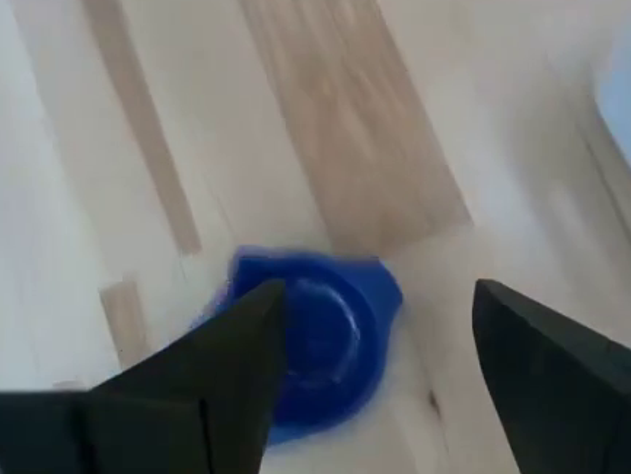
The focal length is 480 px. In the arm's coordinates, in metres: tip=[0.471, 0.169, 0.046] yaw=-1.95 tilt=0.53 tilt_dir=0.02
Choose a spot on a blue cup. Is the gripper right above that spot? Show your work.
Blue cup: at (343, 290)
Spot straight below the gripper: (399, 294)
Offset right in the image ~ -0.014 m
Offset up in the image ~ 0.002 m
Image right, in the arm's axes = (cos(yaw), sin(yaw)) = (cos(-1.95), sin(-1.95)) = (-0.370, -0.929)
Image up, in the arm's axes = (-sin(yaw), cos(yaw)) = (0.929, -0.370)
Move = offset right * image right + offset up * image up = -0.014 * (-0.370, -0.929) + 0.002 * (0.929, -0.370) = (0.007, 0.012) m
Target = tip + move = (0.471, 0.169) + (0.007, 0.012) = (0.478, 0.181) m
Distance to move = sqrt(0.007**2 + 0.012**2) = 0.014 m
Lined up (within 0.02 m)? 0.014 < 0.02, so yes
